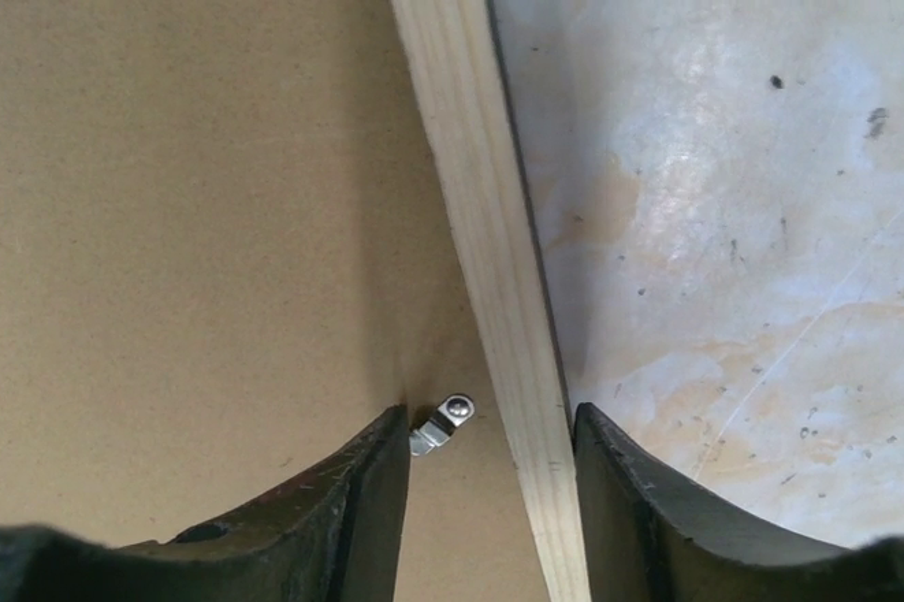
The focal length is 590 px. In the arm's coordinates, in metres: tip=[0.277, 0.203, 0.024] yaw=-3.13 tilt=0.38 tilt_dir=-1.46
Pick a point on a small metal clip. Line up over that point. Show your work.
Small metal clip: at (453, 413)
Where the gripper would land: (492, 409)
Error right in the picture ≈ -0.010 m
Error up in the picture ≈ -0.005 m
Picture right, in the arm's axes = (cos(yaw), sin(yaw)) = (cos(-3.13), sin(-3.13)) = (-1.000, -0.012)
Picture up, in the arm's axes = (-sin(yaw), cos(yaw)) = (0.012, -1.000)
Move = error right × picture right + error up × picture up = -0.010 × (-1.000, -0.012) + (-0.005) × (0.012, -1.000) = (0.010, 0.005) m
Goal = tip + move = (0.277, 0.203) + (0.010, 0.005) = (0.287, 0.208) m
Length of the move = √(0.010² + 0.005²) = 0.011 m
Already lined up (within 0.02 m)? 0.011 < 0.02, so yes
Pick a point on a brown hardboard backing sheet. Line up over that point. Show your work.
Brown hardboard backing sheet: at (198, 297)
Where the gripper would land: (492, 409)
Error right in the picture ≈ -0.070 m
Error up in the picture ≈ 0.029 m
Picture right, in the arm's axes = (cos(yaw), sin(yaw)) = (cos(-3.13), sin(-3.13)) = (-1.000, -0.012)
Picture up, in the arm's axes = (-sin(yaw), cos(yaw)) = (0.012, -1.000)
Move = error right × picture right + error up × picture up = -0.070 × (-1.000, -0.012) + 0.029 × (0.012, -1.000) = (0.070, -0.028) m
Goal = tip + move = (0.277, 0.203) + (0.070, -0.028) = (0.347, 0.175) m
Length of the move = √(0.070² + (-0.028)²) = 0.075 m
Already lined up (within 0.02 m)? 0.075 ≥ 0.02, so no
